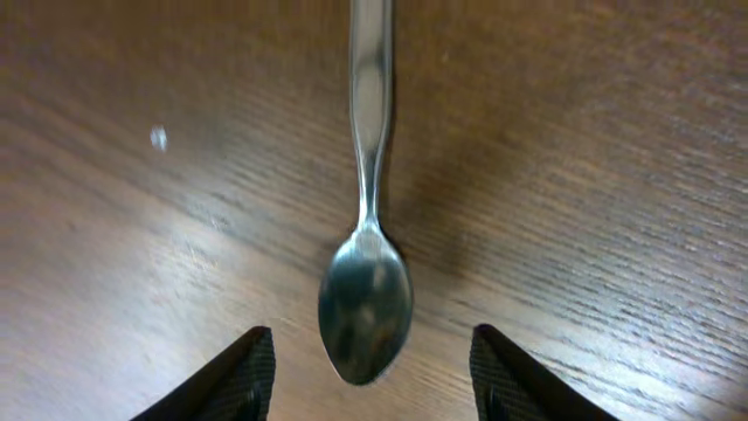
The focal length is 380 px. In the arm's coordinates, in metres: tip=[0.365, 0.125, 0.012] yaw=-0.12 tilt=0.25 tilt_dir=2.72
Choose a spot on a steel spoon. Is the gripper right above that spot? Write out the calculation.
Steel spoon: at (367, 297)
Spot straight below the gripper: (381, 317)
Gap right in the picture: about -0.005 m
Gap up in the picture: about 0.004 m
Picture right, in the arm's axes = (cos(yaw), sin(yaw)) = (cos(-0.12), sin(-0.12)) = (0.993, -0.120)
Picture up, in the arm's axes = (-sin(yaw), cos(yaw)) = (0.120, 0.993)
Move = gap right * picture right + gap up * picture up = -0.005 * (0.993, -0.120) + 0.004 * (0.120, 0.993) = (-0.004, 0.005) m
New position = tip + move = (0.365, 0.125) + (-0.004, 0.005) = (0.361, 0.130) m
Distance to move = sqrt((-0.004)^2 + 0.005^2) = 0.006 m
Lined up (within 0.02 m)? 0.006 < 0.02, so yes
